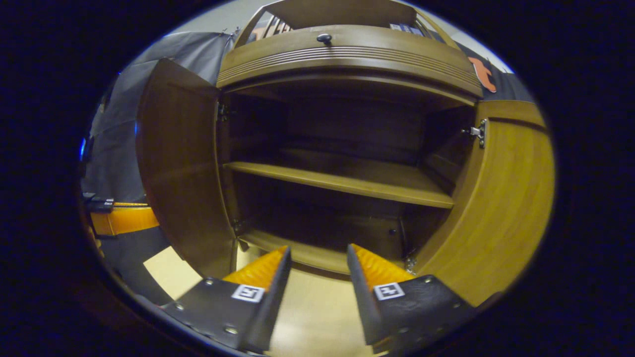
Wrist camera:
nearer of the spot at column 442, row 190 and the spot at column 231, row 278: The spot at column 231, row 278.
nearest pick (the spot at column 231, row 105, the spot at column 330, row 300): The spot at column 231, row 105.
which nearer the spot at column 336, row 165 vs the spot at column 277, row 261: The spot at column 277, row 261.
